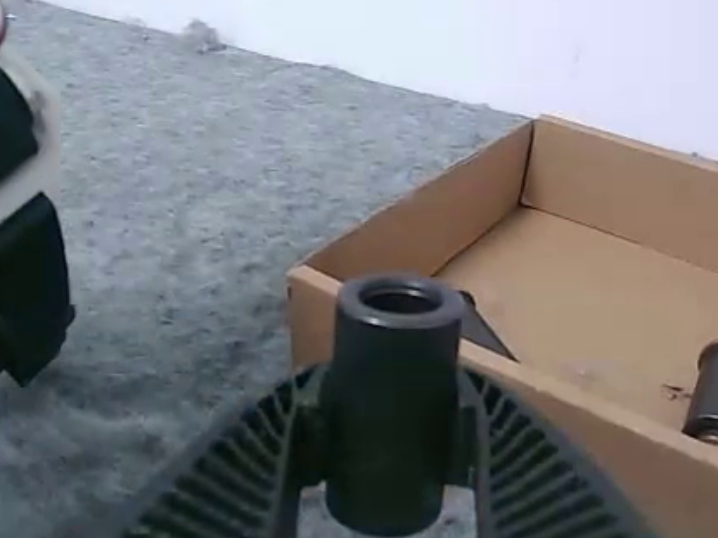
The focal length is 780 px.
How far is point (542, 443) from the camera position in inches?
3.86

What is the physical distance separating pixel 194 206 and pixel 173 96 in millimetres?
141

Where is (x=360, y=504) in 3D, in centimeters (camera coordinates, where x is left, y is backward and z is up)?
(0.0, -11.2, -3.3)

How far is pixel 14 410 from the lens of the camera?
218 millimetres

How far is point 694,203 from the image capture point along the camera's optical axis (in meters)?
0.283

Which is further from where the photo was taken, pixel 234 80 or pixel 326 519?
pixel 234 80

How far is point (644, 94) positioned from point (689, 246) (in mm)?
148

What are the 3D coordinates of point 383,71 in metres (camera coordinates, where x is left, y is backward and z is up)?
(-0.015, -0.483, 0.124)

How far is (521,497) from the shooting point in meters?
0.091

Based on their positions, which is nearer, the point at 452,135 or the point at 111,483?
the point at 111,483

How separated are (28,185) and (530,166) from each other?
0.197m

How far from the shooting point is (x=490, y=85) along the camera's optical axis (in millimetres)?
451

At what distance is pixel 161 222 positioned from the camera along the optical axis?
0.317 m

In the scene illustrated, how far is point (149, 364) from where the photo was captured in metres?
0.238

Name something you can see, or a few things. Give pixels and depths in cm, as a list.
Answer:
- upright black sleeve [391,397]: 10.5 cm
- cardboard box [386,239]: 24.7 cm

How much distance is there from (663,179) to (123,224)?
8.23 inches

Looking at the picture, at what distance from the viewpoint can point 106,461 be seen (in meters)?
0.203

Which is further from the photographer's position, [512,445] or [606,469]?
[606,469]
